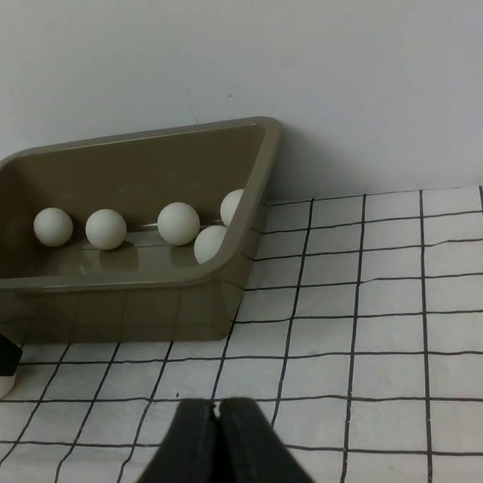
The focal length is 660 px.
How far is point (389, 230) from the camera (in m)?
0.566
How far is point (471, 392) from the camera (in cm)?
41.4
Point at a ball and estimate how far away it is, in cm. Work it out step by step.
Pixel: (179, 222)
Endpoints: (178, 202), (178, 245)
Span in pixels = 245 - 202 = 43 px
Actual span ≈ 4.0 cm
Distance = focal length * actual span / span in pixels = 660 * 4.0 / 43 = 61.4 cm
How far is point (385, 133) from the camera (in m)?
0.575
